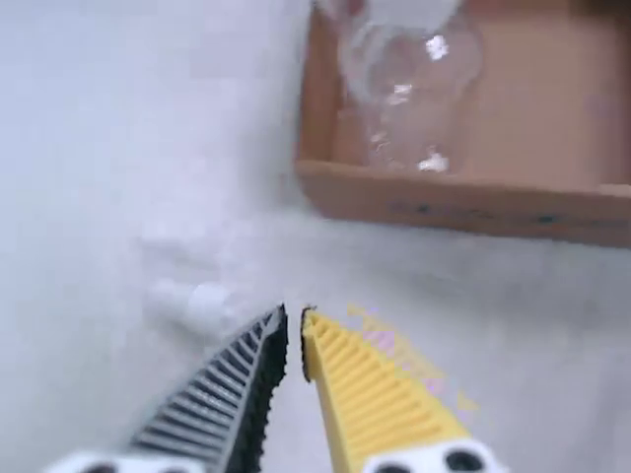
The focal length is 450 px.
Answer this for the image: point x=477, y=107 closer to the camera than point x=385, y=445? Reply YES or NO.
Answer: NO.
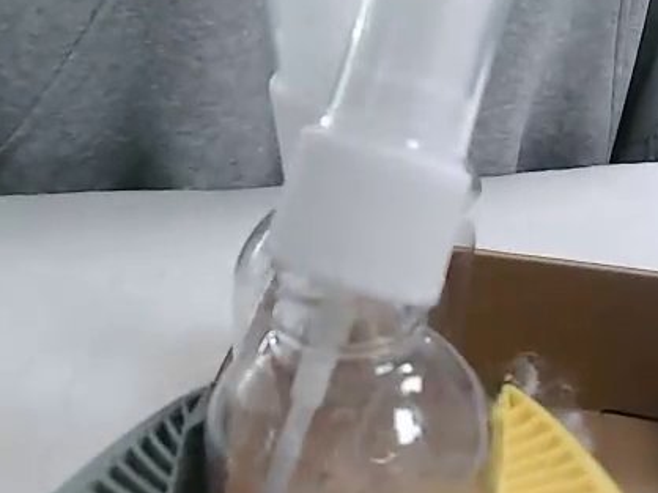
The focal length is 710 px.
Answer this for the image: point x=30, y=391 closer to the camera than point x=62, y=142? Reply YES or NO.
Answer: YES.
